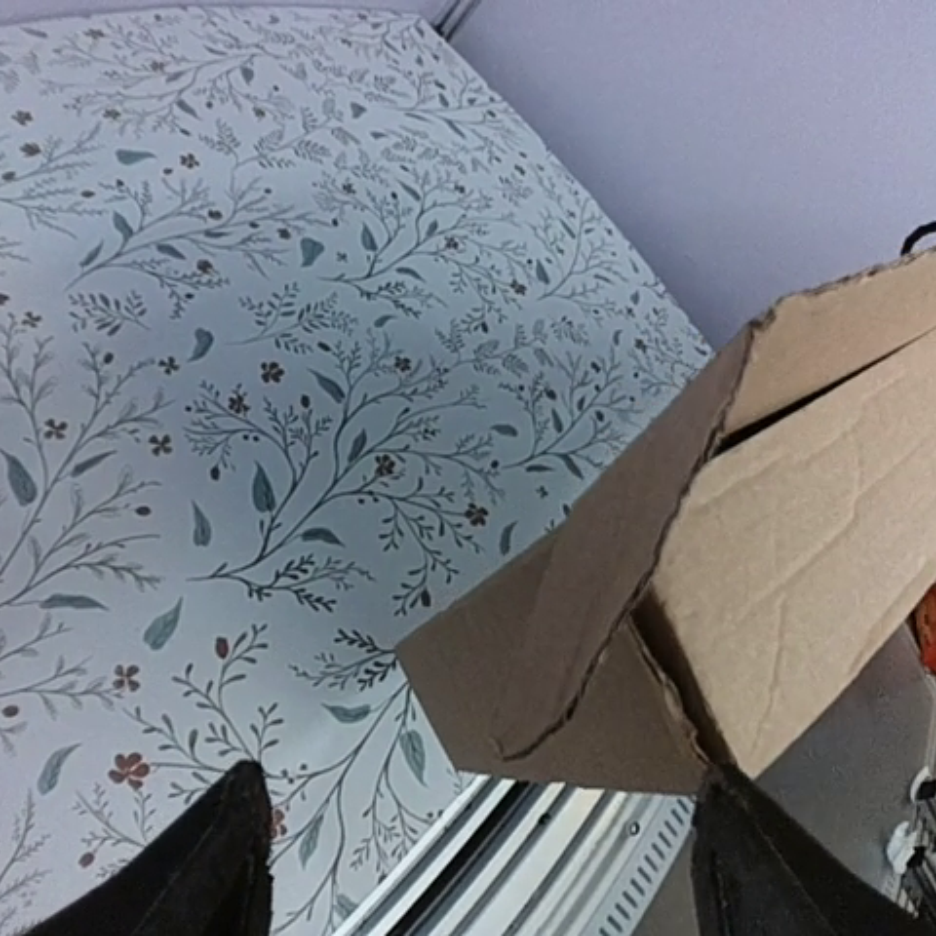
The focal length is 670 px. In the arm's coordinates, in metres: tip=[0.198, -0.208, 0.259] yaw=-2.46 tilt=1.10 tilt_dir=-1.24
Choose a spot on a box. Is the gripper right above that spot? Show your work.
Box: pixel (763, 537)
Spot straight below the gripper: (181, 795)
Gap right in the image ≈ 0.055 m
Gap up in the image ≈ 0.050 m
Image right, in the arm's axes = (cos(yaw), sin(yaw)) = (cos(-2.46), sin(-2.46)) = (-0.777, -0.630)
Image up, in the arm's axes = (-sin(yaw), cos(yaw)) = (0.630, -0.777)
Move = gap right × image right + gap up × image up = 0.055 × (-0.777, -0.630) + 0.050 × (0.630, -0.777) = (-0.011, -0.074) m
Goal = tip + move = (0.198, -0.208) + (-0.011, -0.074) = (0.187, -0.282) m
Distance to move = √((-0.011)² + (-0.074)²) = 0.075 m
Lined up (within 0.02 m)? 0.075 ≥ 0.02, so no
